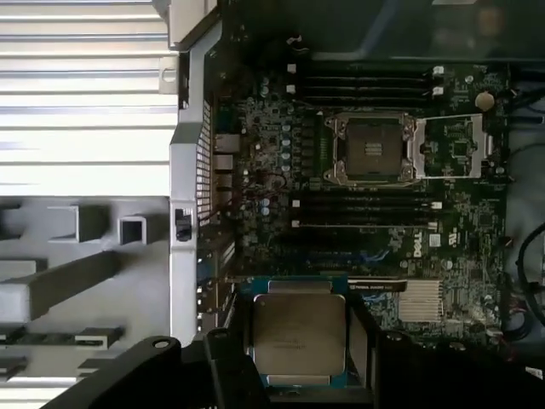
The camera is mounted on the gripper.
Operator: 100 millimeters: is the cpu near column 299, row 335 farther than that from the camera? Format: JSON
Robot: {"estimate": true}
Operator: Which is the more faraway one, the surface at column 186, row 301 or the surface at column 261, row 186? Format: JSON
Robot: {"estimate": "surface at column 261, row 186"}
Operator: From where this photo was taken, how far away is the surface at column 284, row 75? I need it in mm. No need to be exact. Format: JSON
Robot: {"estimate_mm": 348}
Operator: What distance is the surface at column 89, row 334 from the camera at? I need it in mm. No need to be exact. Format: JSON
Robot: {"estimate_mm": 363}
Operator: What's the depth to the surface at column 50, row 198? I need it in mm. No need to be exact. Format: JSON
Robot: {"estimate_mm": 378}
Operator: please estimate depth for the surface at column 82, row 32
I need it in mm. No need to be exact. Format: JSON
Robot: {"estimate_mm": 374}
